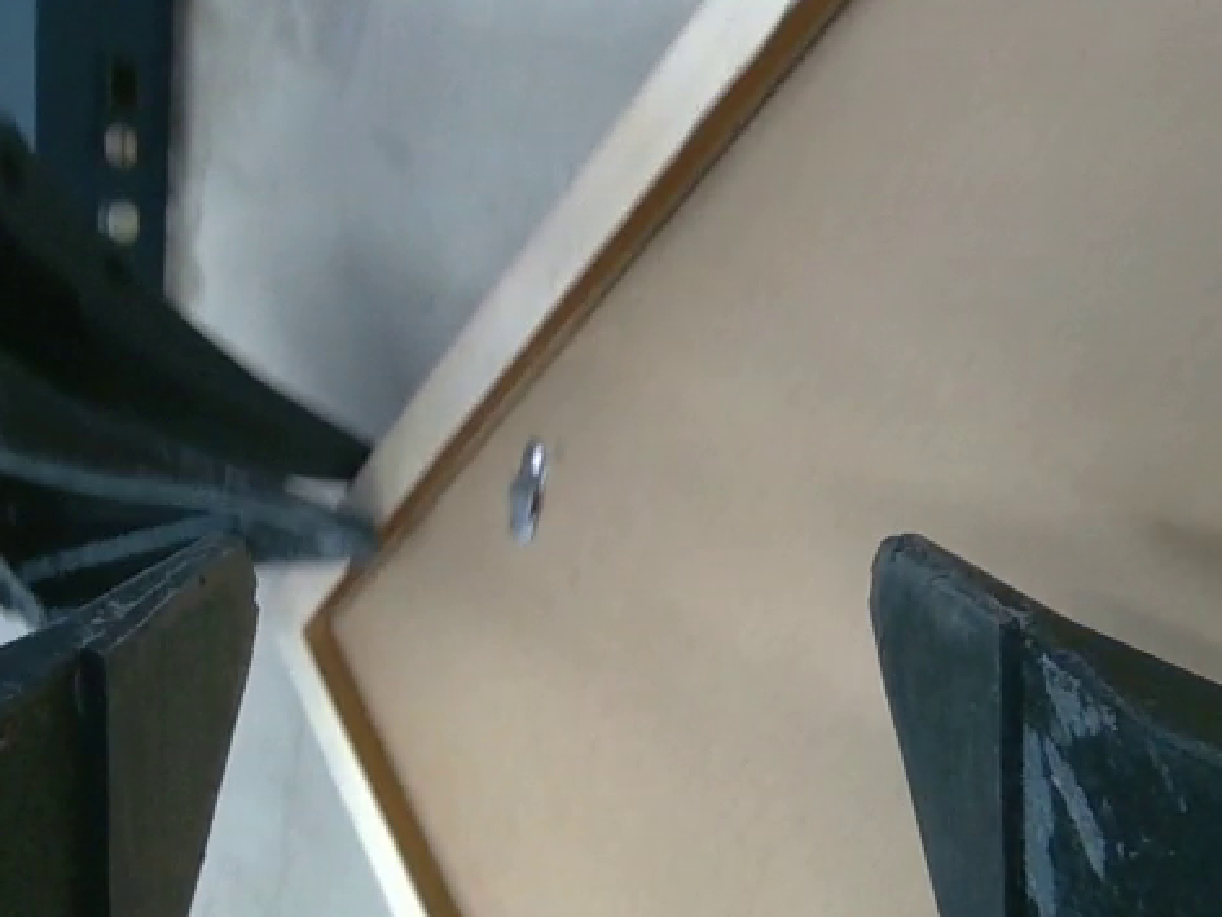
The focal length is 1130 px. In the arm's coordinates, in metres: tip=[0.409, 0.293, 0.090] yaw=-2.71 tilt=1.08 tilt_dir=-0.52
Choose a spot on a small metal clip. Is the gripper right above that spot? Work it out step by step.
Small metal clip: at (526, 493)
Spot straight below the gripper: (847, 504)
Gap right in the image ~ -0.079 m
Gap up in the image ~ -0.006 m
Image right, in the arm's axes = (cos(yaw), sin(yaw)) = (cos(-2.71), sin(-2.71)) = (-0.908, -0.418)
Image up, in the arm's axes = (-sin(yaw), cos(yaw)) = (0.418, -0.908)
Move = gap right * image right + gap up * image up = -0.079 * (-0.908, -0.418) + (-0.006) * (0.418, -0.908) = (0.069, 0.038) m
Target = tip + move = (0.409, 0.293) + (0.069, 0.038) = (0.478, 0.331) m
Length of the move = sqrt(0.069**2 + 0.038**2) = 0.079 m
Lined up (within 0.02 m)? 0.079 >= 0.02, so no
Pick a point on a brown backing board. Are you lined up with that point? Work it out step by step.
Brown backing board: at (1137, 294)
Spot straight below the gripper: (847, 504)
Gap right in the image ~ 0.046 m
Gap up in the image ~ 0.035 m
Image right, in the arm's axes = (cos(yaw), sin(yaw)) = (cos(-2.71), sin(-2.71)) = (-0.908, -0.418)
Image up, in the arm's axes = (-sin(yaw), cos(yaw)) = (0.418, -0.908)
Move = gap right * image right + gap up * image up = 0.046 * (-0.908, -0.418) + 0.035 * (0.418, -0.908) = (-0.027, -0.051) m
Target = tip + move = (0.409, 0.293) + (-0.027, -0.051) = (0.382, 0.242) m
Length of the move = sqrt((-0.027)**2 + (-0.051)**2) = 0.058 m
Lined up (within 0.02 m)? 0.058 >= 0.02, so no
